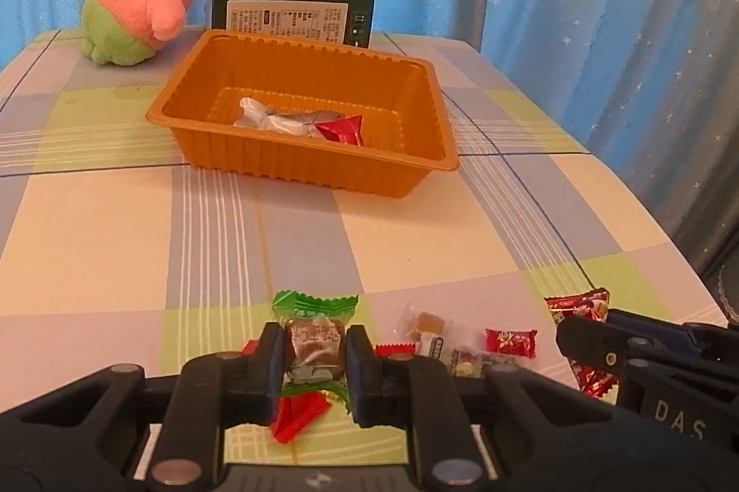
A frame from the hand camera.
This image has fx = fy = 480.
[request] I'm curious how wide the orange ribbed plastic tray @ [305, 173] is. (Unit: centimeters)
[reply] 27.3 cm
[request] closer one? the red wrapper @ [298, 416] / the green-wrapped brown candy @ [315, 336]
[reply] The green-wrapped brown candy
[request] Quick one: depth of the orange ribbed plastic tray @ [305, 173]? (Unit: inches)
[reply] 17.0 in
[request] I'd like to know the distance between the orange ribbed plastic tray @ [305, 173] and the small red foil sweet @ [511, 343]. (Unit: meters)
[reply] 0.231 m
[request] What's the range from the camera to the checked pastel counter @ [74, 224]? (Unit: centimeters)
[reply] 37.2 cm
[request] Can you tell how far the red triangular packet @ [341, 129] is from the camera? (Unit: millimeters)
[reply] 455 mm
